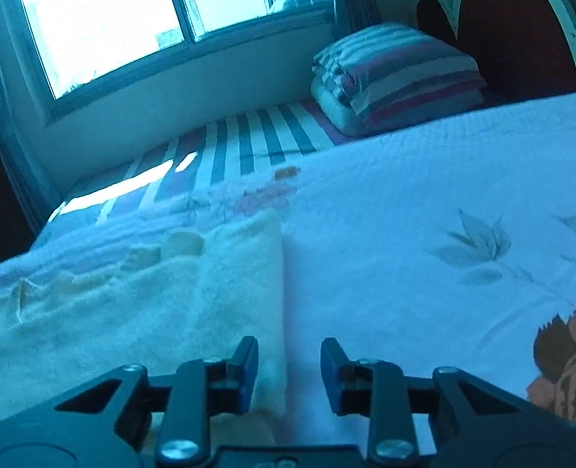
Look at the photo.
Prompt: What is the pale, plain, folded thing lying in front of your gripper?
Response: A piece of cloth, maybe a towel or garment

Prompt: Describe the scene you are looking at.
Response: Your dark gripper fingers reach in from the bottom edge toward a pale folded cloth lying on a bed with a leaf-and-flower print sheet. Behind it is a striped surface below bright windows, with a striped cushion or folded bedding in the corner. The whole view has a strong blue tint.

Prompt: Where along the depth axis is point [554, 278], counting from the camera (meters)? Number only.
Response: 0.17

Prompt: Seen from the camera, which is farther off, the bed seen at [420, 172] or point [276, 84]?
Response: point [276, 84]

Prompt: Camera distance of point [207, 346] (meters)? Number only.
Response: 0.19

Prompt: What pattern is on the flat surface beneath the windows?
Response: Stripes

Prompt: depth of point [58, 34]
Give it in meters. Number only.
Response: 1.46

